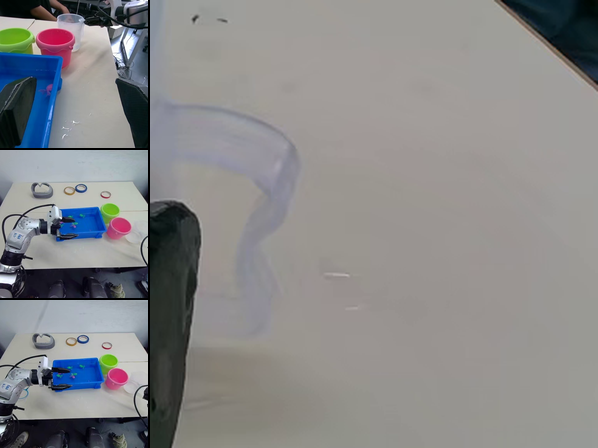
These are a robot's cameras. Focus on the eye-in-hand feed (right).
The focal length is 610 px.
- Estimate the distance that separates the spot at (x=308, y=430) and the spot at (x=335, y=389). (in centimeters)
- 1.4 centimeters
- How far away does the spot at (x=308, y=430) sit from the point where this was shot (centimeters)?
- 15.7 centimeters
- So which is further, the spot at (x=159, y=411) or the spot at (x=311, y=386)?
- the spot at (x=311, y=386)
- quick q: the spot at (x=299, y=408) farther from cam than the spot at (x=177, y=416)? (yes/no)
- yes
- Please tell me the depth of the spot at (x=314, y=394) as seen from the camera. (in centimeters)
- 16.4 centimeters
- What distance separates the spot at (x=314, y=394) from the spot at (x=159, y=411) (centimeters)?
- 9.3 centimeters
